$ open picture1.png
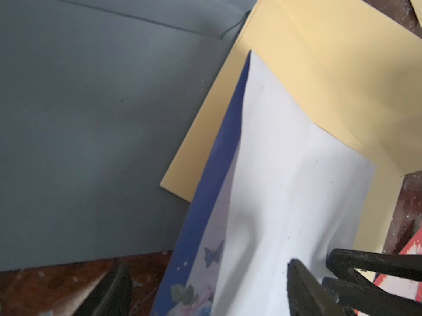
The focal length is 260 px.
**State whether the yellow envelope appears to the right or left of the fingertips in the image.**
right

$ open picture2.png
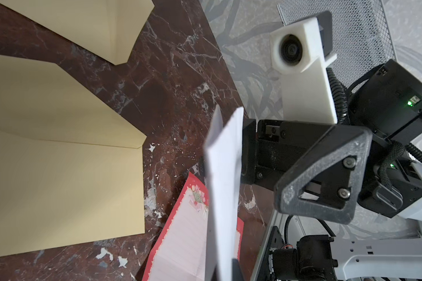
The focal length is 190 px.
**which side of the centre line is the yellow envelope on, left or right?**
left

